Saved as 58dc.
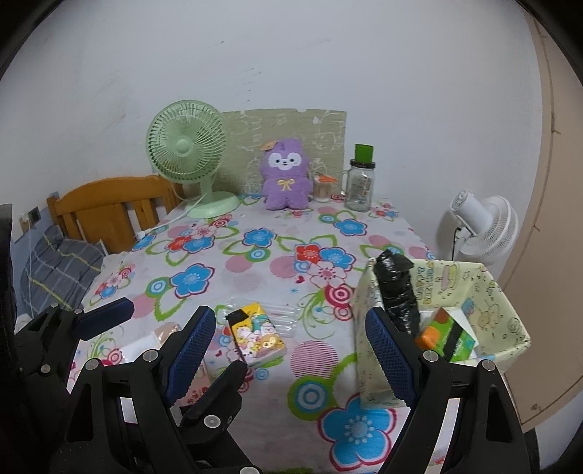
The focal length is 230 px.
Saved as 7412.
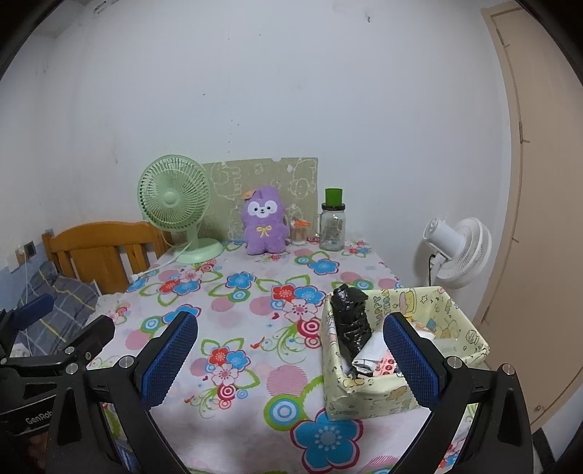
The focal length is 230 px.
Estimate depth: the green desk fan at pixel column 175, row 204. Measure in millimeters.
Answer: 520 millimetres
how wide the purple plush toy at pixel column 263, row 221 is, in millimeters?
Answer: 129 millimetres
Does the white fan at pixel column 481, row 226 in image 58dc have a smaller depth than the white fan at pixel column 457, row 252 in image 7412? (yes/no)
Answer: yes
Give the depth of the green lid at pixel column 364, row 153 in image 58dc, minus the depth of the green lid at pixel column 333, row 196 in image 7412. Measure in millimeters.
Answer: -101 millimetres
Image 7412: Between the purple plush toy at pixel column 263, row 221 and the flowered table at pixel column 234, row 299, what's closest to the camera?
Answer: the flowered table
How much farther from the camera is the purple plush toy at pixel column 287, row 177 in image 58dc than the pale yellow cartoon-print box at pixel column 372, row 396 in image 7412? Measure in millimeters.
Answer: 418 millimetres
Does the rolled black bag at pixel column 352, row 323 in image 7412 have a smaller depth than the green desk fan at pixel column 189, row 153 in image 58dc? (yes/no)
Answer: yes
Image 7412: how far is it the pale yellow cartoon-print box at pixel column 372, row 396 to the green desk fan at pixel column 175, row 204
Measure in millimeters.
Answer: 573 millimetres
